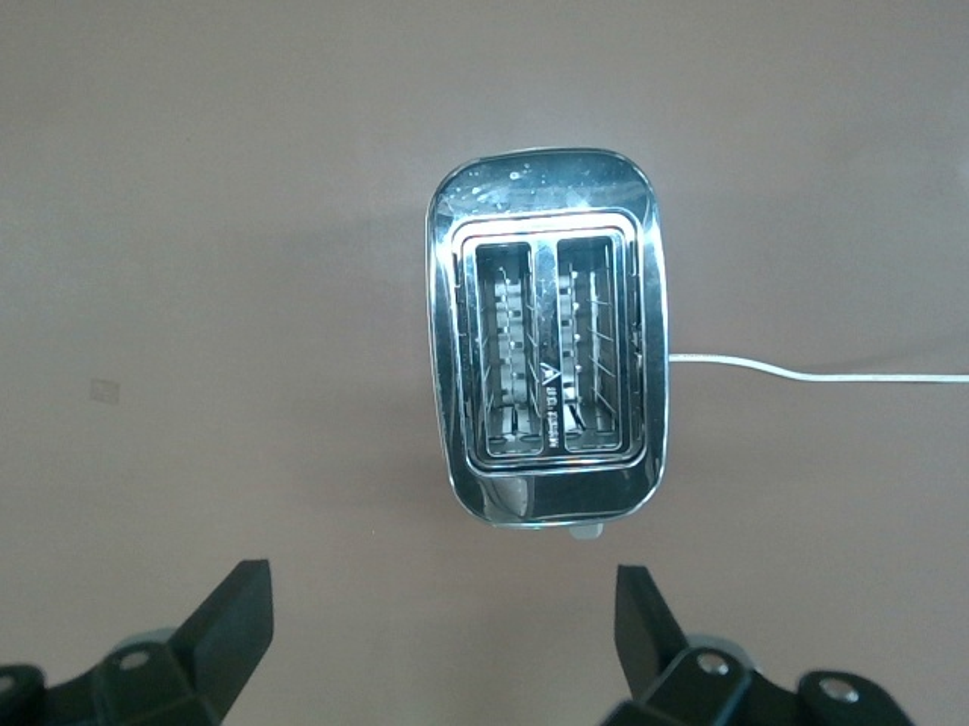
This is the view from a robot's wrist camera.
the toaster at pixel [545, 371] L/R ... right
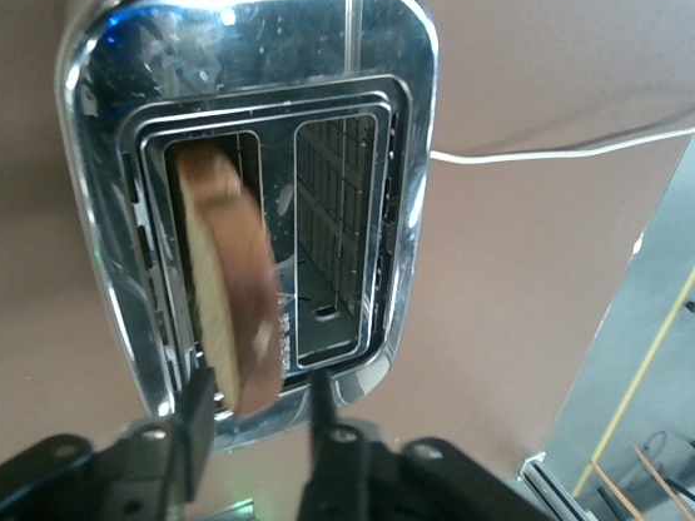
the brown bread at pixel [231, 283] L/R ... left
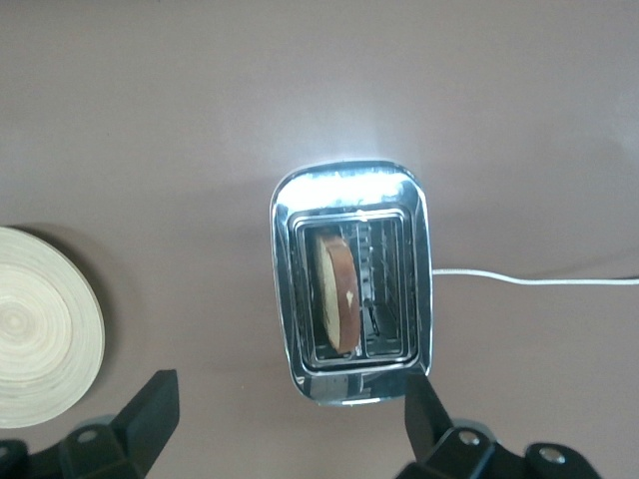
the toaster at pixel [352, 298] L/R ... right
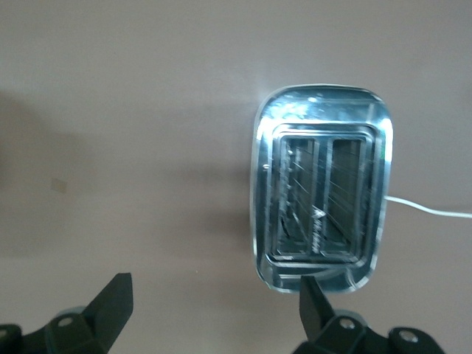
the toaster at pixel [322, 200] L/R ... right
